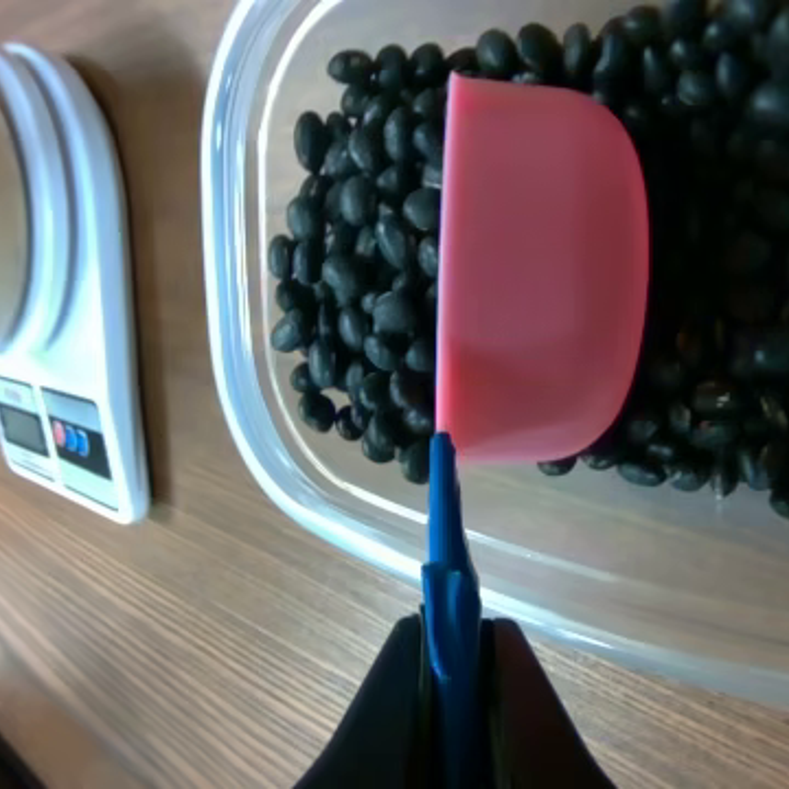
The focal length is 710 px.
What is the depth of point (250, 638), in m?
0.306
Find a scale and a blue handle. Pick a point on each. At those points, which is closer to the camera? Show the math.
Scale: at (62, 362), depth: about 33.5 cm
Blue handle: at (448, 573), depth: about 8.5 cm
Depths: 8.5 < 33.5
Closer: blue handle
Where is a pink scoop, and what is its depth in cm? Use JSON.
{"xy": [544, 211], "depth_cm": 11.7}
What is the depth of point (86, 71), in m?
0.327
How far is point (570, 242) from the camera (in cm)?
11.9
